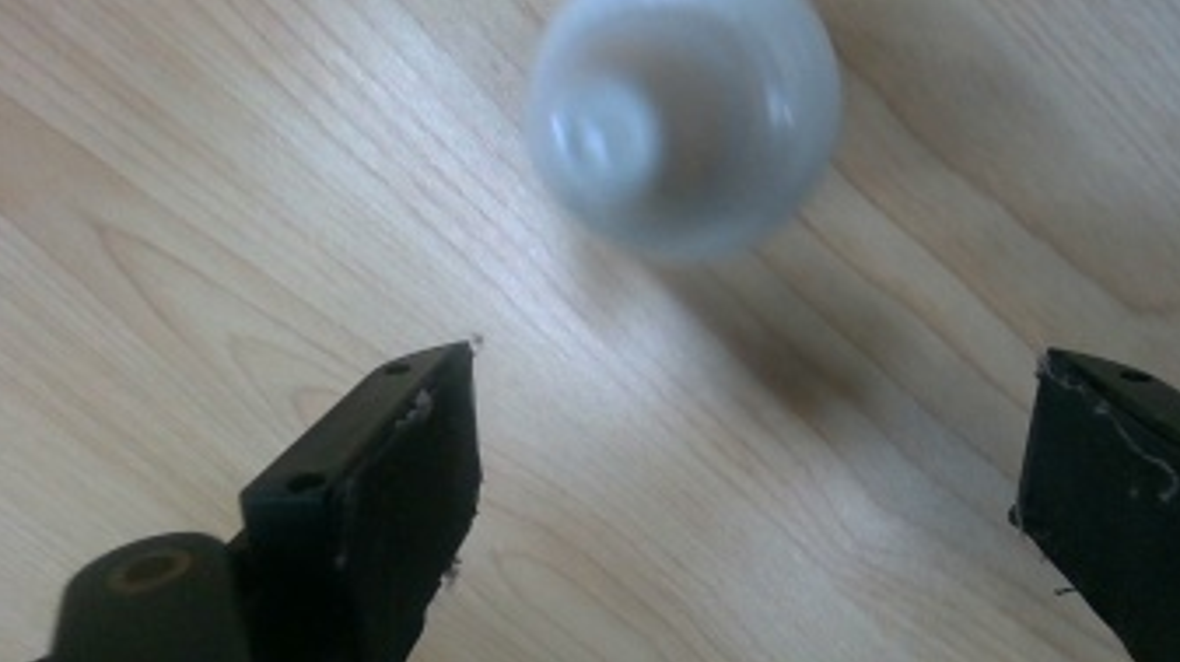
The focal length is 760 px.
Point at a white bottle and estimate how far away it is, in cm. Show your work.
Position in the image: (684, 110)
Endpoints: (552, 32), (821, 166)
Apparent size = √((821 - 552)² + (166 - 32)²) = 301 px
Actual size ≈ 4.7 cm
Depth = focal length × actual size / apparent size = 760 × 4.7 / 301 = 11.9 cm
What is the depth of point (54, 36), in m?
0.129
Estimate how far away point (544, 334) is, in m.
0.137
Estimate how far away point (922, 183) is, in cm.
12.1
